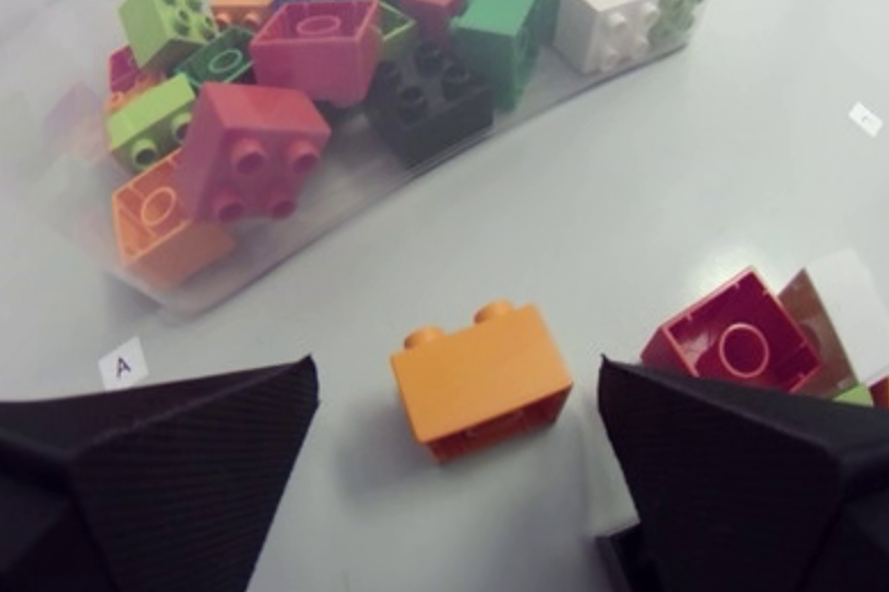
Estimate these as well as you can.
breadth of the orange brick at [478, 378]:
3.2 cm.
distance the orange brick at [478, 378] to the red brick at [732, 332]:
6.0 cm.
